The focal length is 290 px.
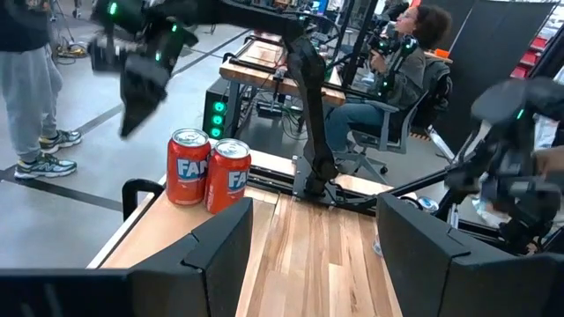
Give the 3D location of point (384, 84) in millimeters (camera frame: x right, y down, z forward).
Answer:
(665, -507, 1877)

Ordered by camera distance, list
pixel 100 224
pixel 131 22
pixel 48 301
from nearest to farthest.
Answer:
pixel 48 301
pixel 131 22
pixel 100 224

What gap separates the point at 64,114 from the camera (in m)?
2.391

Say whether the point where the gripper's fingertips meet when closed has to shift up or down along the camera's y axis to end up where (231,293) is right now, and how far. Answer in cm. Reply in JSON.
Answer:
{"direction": "down", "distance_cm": 1.8}

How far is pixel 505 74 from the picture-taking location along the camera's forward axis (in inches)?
117.81

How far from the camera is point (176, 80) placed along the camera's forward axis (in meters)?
3.567

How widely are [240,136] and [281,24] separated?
217.2 cm

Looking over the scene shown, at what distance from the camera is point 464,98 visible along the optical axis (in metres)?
3.366

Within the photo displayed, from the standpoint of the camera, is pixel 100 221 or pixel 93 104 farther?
pixel 93 104

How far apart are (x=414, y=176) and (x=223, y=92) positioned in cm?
200.7

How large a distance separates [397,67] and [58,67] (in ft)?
11.424

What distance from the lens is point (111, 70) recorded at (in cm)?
42.8

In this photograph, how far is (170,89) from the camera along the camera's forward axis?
3322 mm

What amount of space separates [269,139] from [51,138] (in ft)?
5.425

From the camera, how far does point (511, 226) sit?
32.83 inches

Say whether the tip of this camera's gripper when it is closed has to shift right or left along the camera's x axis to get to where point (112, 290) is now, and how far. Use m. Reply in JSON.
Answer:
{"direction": "left", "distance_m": 0.032}

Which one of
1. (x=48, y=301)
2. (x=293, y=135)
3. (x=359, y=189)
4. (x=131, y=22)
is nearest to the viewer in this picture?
(x=48, y=301)

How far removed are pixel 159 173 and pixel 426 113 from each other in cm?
197.0

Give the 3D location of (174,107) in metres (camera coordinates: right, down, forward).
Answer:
(-1.128, -0.545, 2.927)

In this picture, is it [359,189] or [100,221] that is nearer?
[359,189]

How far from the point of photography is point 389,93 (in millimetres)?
1913

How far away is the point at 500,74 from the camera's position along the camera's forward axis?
3.037 metres

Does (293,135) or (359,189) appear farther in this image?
(293,135)

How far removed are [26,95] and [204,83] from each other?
91.00 inches

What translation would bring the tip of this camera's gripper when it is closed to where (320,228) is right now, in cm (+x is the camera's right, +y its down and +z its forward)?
(8.3, 15.4, 62.1)

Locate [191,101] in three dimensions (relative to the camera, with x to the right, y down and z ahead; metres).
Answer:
(-1.015, -0.652, 3.139)

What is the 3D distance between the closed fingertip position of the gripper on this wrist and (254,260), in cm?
35.0
